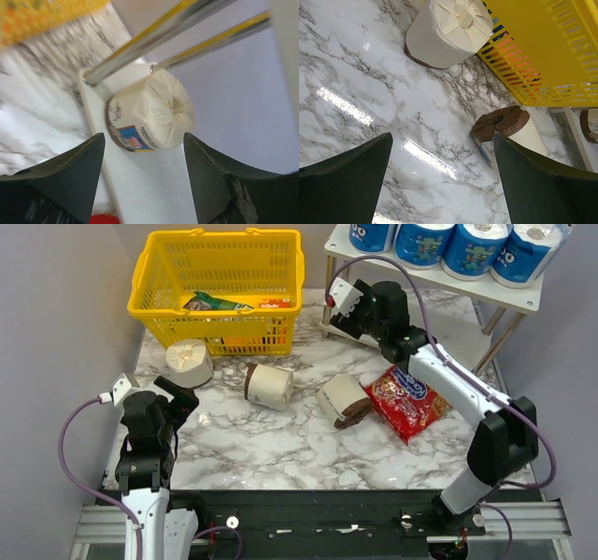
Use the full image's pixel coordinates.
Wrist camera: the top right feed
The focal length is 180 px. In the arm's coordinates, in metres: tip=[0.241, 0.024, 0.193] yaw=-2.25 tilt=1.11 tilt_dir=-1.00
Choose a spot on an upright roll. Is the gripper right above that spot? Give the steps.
Upright roll: at (448, 31)
Spot straight below the gripper: (387, 138)
Gap right in the image ≈ 0.049 m
Gap up in the image ≈ 0.148 m
Image right, in the arm's axes = (cos(yaw), sin(yaw)) = (cos(-2.25), sin(-2.25)) = (-0.628, -0.778)
Image up, in the arm's axes = (-sin(yaw), cos(yaw)) = (0.778, -0.628)
Move = gap right * image right + gap up * image up = 0.049 * (-0.628, -0.778) + 0.148 * (0.778, -0.628) = (0.084, -0.131) m
New position = tip + move = (0.241, 0.024) + (0.084, -0.131) = (0.325, -0.107) m
Distance to move = sqrt(0.084^2 + (-0.131)^2) = 0.156 m
Lined up (within 0.02 m)? 0.156 >= 0.02, so no
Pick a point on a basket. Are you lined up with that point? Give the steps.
Basket: at (542, 47)
Spot straight below the gripper: (387, 138)
Gap right in the image ≈ 0.213 m
Gap up in the image ≈ 0.154 m
Image right, in the arm's axes = (cos(yaw), sin(yaw)) = (cos(-2.25), sin(-2.25)) = (-0.628, -0.778)
Image up, in the arm's axes = (-sin(yaw), cos(yaw)) = (0.778, -0.628)
Move = gap right * image right + gap up * image up = 0.213 * (-0.628, -0.778) + 0.154 * (0.778, -0.628) = (-0.014, -0.262) m
New position = tip + move = (0.241, 0.024) + (-0.014, -0.262) = (0.227, -0.238) m
Distance to move = sqrt((-0.014)^2 + (-0.262)^2) = 0.262 m
Lined up (within 0.02 m)? 0.262 >= 0.02, so no
